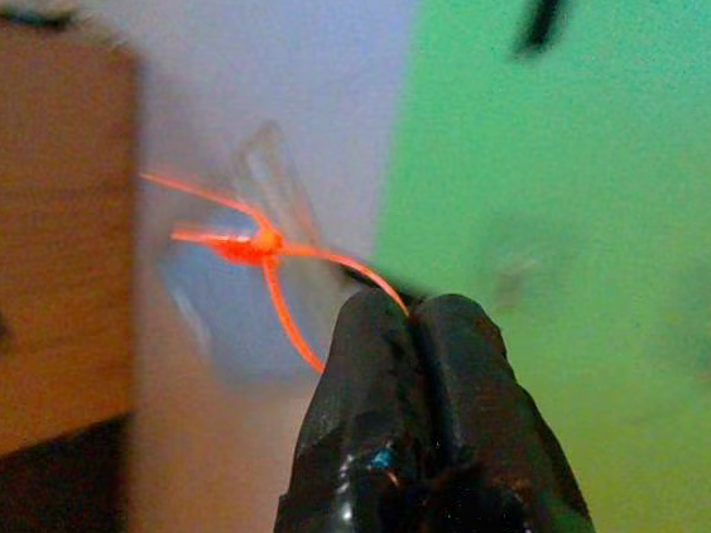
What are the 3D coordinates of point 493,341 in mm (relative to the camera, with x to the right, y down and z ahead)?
(21, 12, 78)

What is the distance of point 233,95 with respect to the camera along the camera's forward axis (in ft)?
1.350

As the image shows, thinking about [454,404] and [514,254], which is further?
[514,254]

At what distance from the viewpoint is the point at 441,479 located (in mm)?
60

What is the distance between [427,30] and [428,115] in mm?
46

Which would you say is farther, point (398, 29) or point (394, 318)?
point (398, 29)

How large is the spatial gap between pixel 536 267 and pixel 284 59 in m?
0.231

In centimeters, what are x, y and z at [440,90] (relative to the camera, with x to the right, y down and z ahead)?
(4.8, -9.9, 28.7)

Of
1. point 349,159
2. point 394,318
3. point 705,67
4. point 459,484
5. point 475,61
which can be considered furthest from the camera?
point 349,159

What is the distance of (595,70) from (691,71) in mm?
39

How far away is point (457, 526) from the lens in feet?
0.196

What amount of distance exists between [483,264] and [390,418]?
0.234 meters

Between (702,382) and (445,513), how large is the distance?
21.5 centimetres

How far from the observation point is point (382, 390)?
0.063 m

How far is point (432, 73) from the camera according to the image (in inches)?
11.40

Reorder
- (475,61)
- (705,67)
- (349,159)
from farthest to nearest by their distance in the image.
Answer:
(349,159)
(475,61)
(705,67)

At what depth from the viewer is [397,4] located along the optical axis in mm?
299

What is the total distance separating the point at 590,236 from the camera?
0.245m

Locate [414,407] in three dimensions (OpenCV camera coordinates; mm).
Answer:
(8, 18, 64)

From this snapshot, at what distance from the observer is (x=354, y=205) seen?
13.41 inches

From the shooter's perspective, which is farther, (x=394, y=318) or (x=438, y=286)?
(x=438, y=286)

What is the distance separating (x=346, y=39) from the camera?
0.328m

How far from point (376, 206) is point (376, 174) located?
0.020 m
